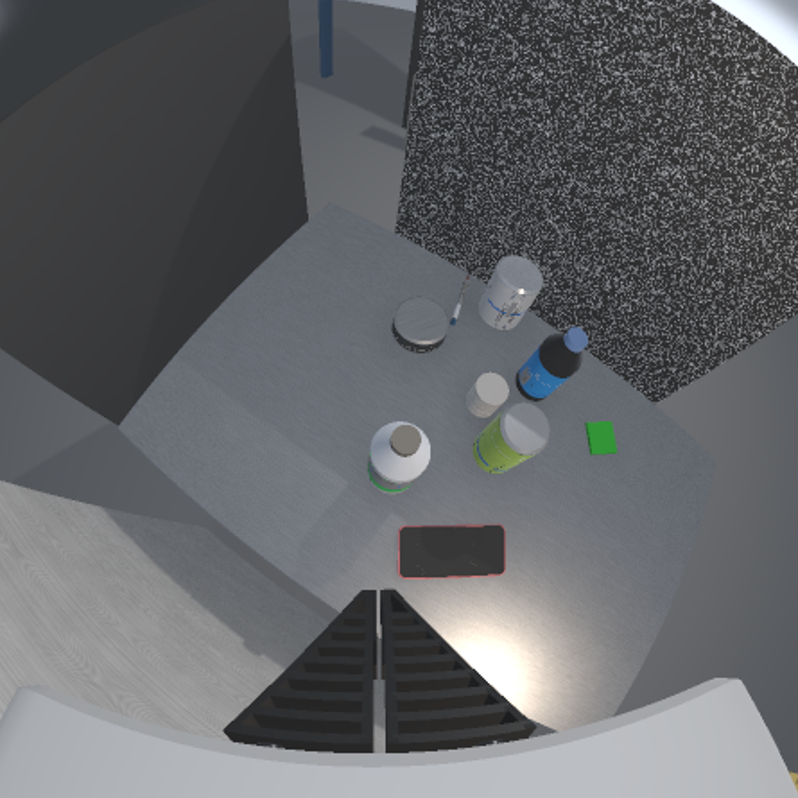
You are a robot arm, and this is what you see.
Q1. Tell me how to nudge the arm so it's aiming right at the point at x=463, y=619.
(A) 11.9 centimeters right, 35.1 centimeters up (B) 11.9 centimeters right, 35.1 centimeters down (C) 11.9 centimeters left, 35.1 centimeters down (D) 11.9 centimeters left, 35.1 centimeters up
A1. B

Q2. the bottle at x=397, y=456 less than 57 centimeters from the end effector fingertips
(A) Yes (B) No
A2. A

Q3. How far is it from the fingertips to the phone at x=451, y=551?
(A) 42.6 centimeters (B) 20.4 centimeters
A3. A

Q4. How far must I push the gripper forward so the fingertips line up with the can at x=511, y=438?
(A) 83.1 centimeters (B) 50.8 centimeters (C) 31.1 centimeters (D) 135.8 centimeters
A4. C

